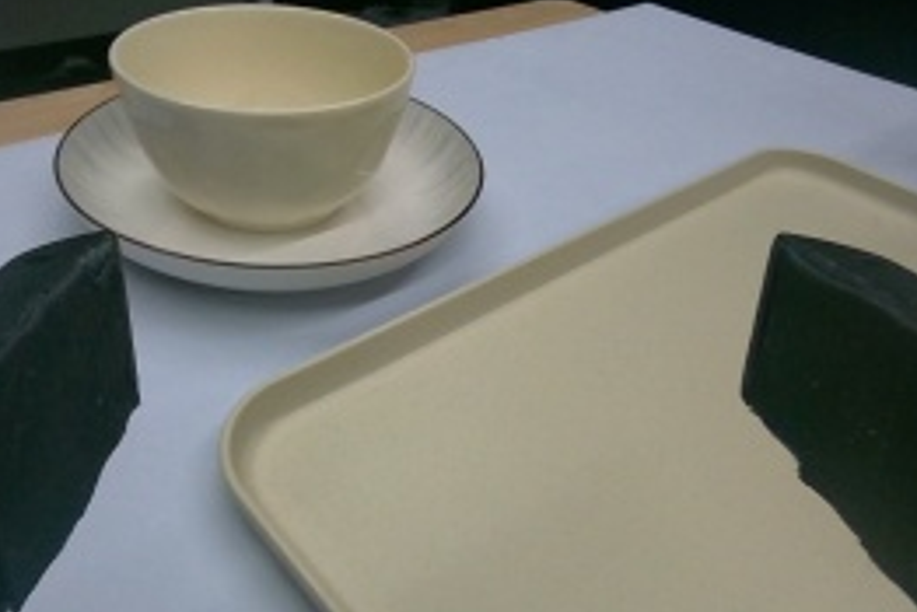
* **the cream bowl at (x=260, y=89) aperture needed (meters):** 0.10
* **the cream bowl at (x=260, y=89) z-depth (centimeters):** 37
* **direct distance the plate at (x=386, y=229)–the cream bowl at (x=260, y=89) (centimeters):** 10
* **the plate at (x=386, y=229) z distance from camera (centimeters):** 33
